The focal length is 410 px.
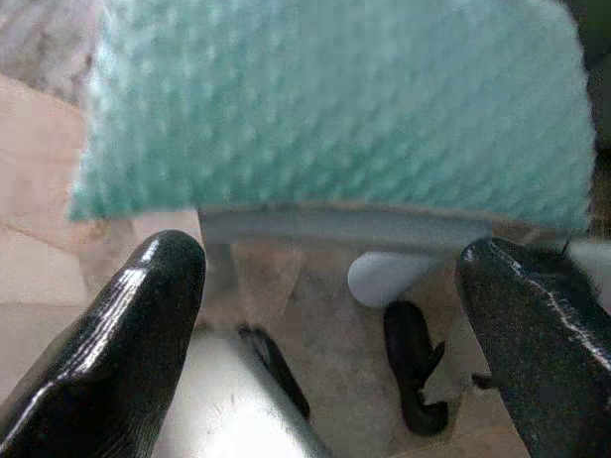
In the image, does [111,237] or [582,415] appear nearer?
[582,415]

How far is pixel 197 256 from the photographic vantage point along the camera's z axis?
0.311ft

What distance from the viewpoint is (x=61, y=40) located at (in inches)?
27.10

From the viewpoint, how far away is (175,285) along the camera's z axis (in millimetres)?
79

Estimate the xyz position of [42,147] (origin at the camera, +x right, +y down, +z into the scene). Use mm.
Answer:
(-419, -130, 633)

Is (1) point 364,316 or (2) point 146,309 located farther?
(1) point 364,316

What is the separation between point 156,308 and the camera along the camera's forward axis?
2.76 inches

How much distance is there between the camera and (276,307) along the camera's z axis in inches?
24.71

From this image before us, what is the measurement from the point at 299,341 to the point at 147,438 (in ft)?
1.863

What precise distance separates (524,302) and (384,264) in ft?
1.550

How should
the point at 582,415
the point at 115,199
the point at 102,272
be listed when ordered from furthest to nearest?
the point at 102,272 > the point at 115,199 > the point at 582,415

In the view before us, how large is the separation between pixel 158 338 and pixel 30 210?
672 millimetres

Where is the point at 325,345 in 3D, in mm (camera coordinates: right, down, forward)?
(32, 184, 629)

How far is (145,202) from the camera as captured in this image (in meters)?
0.236

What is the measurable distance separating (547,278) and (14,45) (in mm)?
862

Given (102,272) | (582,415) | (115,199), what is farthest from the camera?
(102,272)

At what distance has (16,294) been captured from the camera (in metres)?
0.583

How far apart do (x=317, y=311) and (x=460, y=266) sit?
55.2cm

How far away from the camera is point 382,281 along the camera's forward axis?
0.577m

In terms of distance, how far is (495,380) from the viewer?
3.39 inches

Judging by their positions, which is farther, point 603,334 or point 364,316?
point 364,316

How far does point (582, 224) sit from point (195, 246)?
1.116ft

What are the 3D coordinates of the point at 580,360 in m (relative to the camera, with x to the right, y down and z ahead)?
(0.042, 0.020, 0.061)
